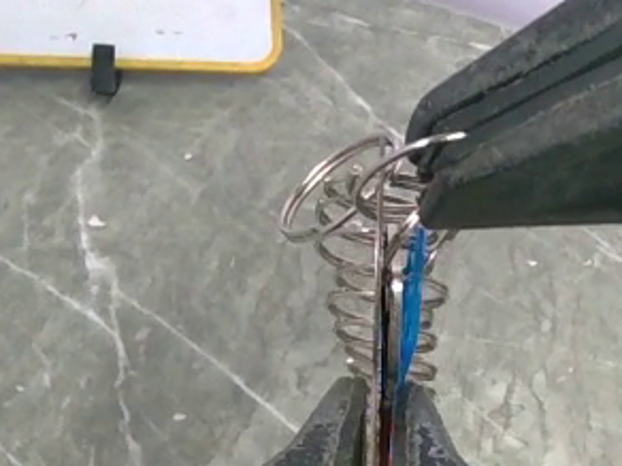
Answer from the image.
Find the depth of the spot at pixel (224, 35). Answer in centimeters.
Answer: 57.1 centimeters
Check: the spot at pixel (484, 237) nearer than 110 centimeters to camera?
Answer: Yes
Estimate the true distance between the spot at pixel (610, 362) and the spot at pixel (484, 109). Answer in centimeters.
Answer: 38.0 centimeters
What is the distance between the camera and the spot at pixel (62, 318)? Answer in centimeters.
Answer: 43.7 centimeters
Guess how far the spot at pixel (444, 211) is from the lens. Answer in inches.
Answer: 3.7 inches
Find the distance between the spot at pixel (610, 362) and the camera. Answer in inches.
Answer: 17.1 inches
